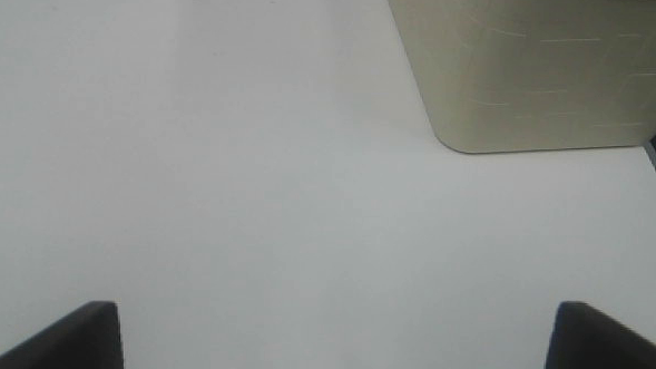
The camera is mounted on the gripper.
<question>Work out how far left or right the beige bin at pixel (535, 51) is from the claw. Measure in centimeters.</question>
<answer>right: 15.0 centimeters</answer>
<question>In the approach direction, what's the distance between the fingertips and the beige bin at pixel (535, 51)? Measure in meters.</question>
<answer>approx. 0.309 meters</answer>
